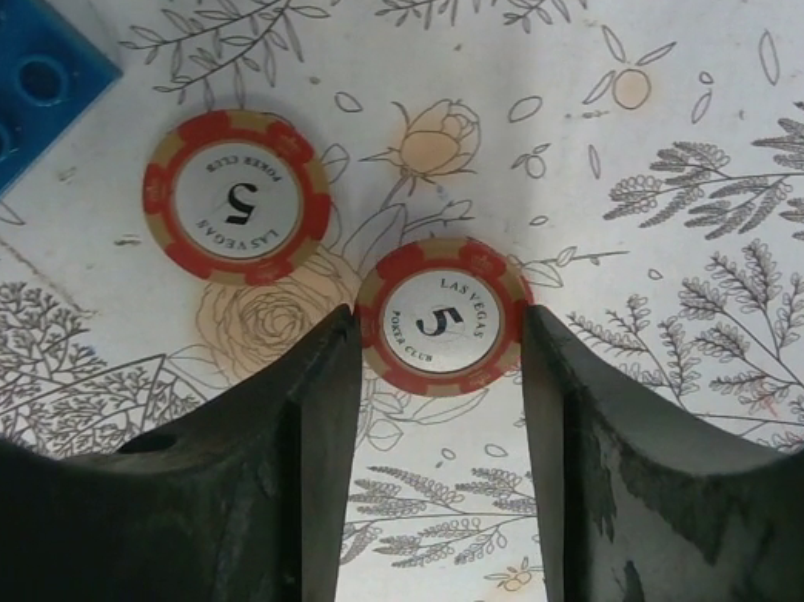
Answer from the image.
The distance from the camera to the chip near (236, 187) is 5.7 inches.
The physical width of the chip near (236, 187) comes out to 1.6 inches.
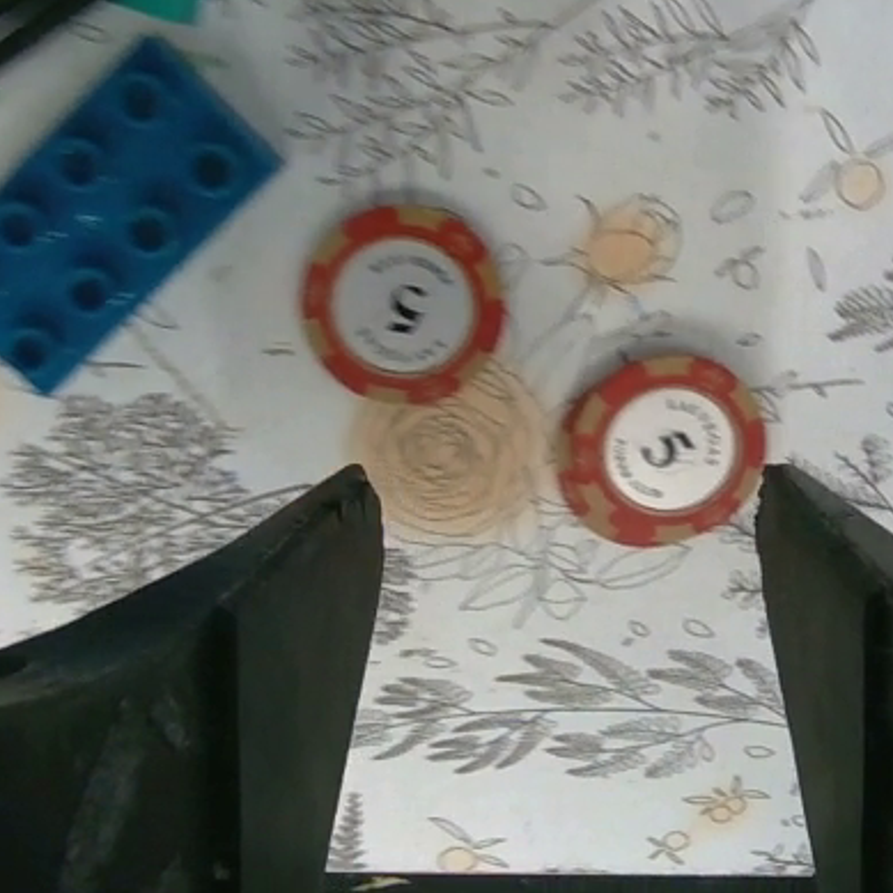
The distance from the camera to the chip near (398, 288) is 7.6 inches.
